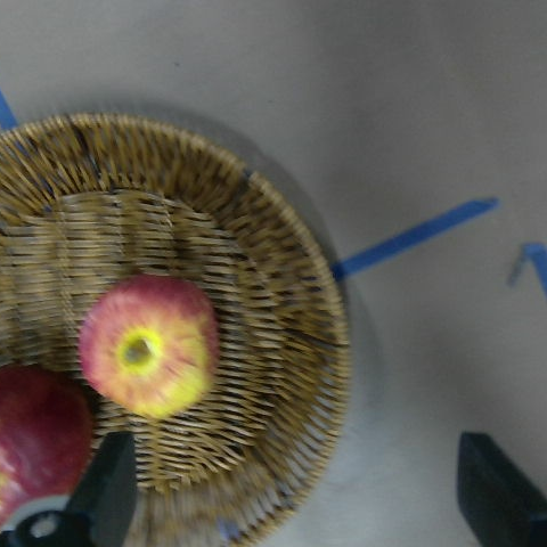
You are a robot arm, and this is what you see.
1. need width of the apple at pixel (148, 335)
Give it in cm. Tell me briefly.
Something like 7 centimeters.
